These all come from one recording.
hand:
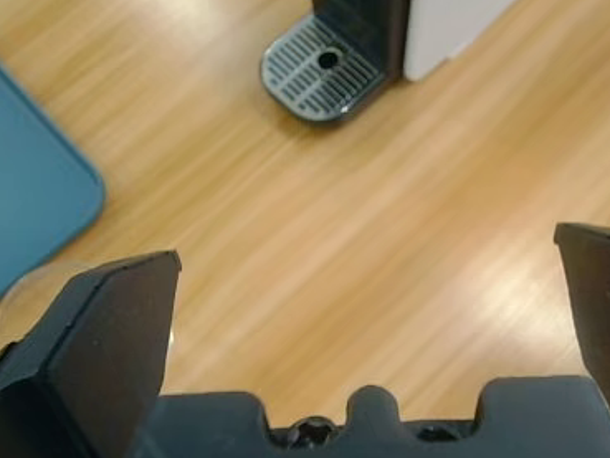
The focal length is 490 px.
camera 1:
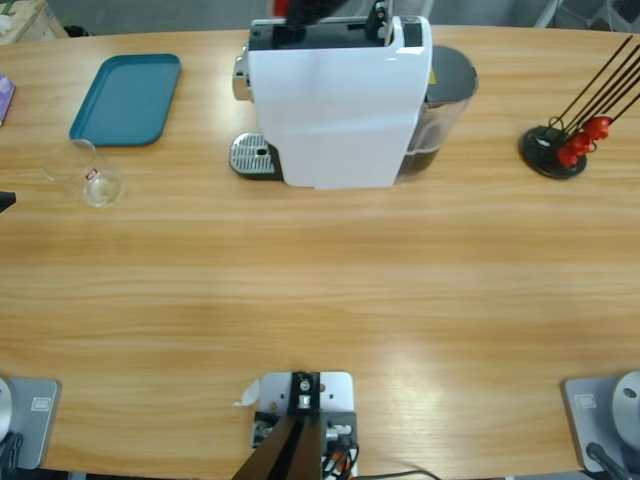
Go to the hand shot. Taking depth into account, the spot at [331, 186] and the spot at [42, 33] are 285 millimeters apart.
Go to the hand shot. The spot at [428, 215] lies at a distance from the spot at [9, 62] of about 374 millimeters.
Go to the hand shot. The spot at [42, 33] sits 472 millimeters from the camera.
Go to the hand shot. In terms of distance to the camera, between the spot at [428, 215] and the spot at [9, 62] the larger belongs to the spot at [9, 62].
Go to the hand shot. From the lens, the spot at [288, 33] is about 412 millimeters away.
